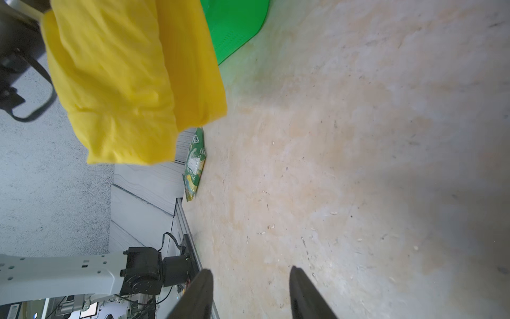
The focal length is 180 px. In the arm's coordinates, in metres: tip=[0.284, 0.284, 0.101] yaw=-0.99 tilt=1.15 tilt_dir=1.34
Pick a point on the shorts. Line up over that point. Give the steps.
Shorts: at (133, 77)
Spot straight below the gripper: (353, 253)
Gap right in the picture ~ -0.044 m
Gap up in the picture ~ 0.109 m
Picture right, in the arm's axes = (cos(yaw), sin(yaw)) = (cos(-0.99), sin(-0.99)) = (0.549, -0.836)
Picture up, in the arm's axes = (-sin(yaw), cos(yaw)) = (0.836, 0.549)
Move = gap right * picture right + gap up * picture up = -0.044 * (0.549, -0.836) + 0.109 * (0.836, 0.549) = (0.067, 0.097) m
Target = tip + move = (0.284, 0.284) + (0.067, 0.097) = (0.351, 0.381) m
Length of the move = sqrt(0.067**2 + 0.097**2) = 0.118 m
Lined up already (within 0.02 m)? 0.118 >= 0.02, so no
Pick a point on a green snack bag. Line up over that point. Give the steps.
Green snack bag: at (196, 162)
Spot straight below the gripper: (353, 253)
Gap right in the picture ~ -0.379 m
Gap up in the picture ~ 0.153 m
Picture right, in the arm's axes = (cos(yaw), sin(yaw)) = (cos(-0.99), sin(-0.99)) = (0.549, -0.836)
Picture up, in the arm's axes = (-sin(yaw), cos(yaw)) = (0.836, 0.549)
Move = gap right * picture right + gap up * picture up = -0.379 * (0.549, -0.836) + 0.153 * (0.836, 0.549) = (-0.080, 0.401) m
Target = tip + move = (0.284, 0.284) + (-0.080, 0.401) = (0.204, 0.685) m
Length of the move = sqrt((-0.080)**2 + 0.401**2) = 0.409 m
Lined up already (within 0.02 m)? 0.409 >= 0.02, so no
